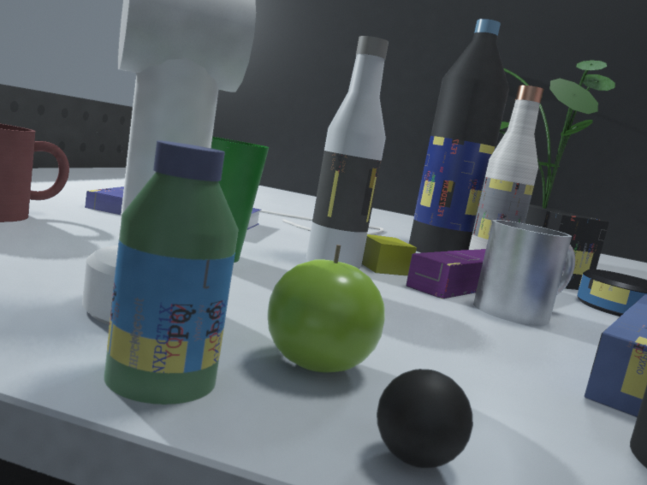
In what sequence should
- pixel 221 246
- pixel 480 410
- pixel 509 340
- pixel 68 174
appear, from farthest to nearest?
pixel 68 174
pixel 509 340
pixel 480 410
pixel 221 246

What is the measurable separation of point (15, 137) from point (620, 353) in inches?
20.44

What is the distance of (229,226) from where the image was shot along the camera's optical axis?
256 mm

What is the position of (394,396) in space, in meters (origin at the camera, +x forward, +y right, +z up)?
(0.230, 0.029, -0.062)

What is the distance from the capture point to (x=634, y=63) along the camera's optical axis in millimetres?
1081

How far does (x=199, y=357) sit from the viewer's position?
257mm

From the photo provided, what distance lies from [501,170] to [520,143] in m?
0.039

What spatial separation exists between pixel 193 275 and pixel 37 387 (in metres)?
0.085

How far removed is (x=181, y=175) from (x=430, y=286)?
34.6cm

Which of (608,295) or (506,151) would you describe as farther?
(506,151)

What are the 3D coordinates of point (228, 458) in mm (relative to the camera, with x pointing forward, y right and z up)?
(220, -37, -84)

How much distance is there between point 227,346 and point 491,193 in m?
0.476

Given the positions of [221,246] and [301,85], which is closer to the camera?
[221,246]

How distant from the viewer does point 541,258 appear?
487 millimetres

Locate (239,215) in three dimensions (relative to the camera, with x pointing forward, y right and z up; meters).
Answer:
(0.515, -0.076, 0.025)

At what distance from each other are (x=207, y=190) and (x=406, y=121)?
1000 mm

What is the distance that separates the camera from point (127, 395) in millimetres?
252

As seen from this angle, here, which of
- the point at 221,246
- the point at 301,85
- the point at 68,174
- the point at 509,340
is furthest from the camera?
the point at 301,85

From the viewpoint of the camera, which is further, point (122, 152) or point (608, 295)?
point (122, 152)

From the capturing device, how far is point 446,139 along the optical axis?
74.4 cm

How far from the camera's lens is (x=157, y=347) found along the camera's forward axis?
0.247m

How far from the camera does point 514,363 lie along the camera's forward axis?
15.38 inches

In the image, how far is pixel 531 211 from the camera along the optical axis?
905 mm
